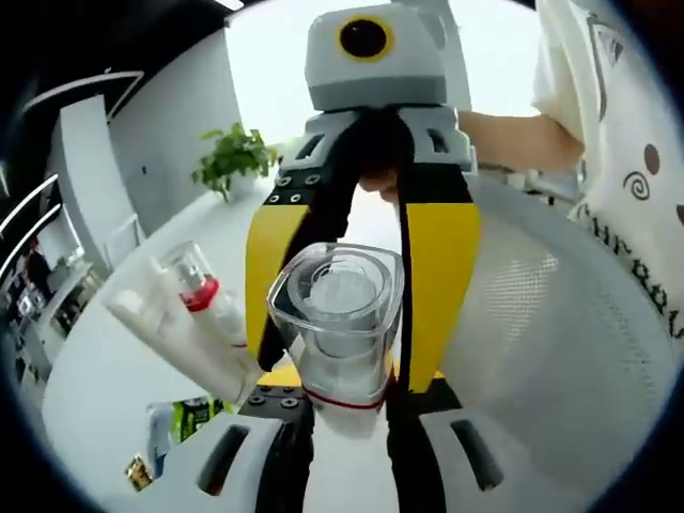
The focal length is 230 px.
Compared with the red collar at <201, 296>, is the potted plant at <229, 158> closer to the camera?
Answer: No.
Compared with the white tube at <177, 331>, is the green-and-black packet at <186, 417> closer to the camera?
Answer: No.
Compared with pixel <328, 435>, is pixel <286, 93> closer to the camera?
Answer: No.
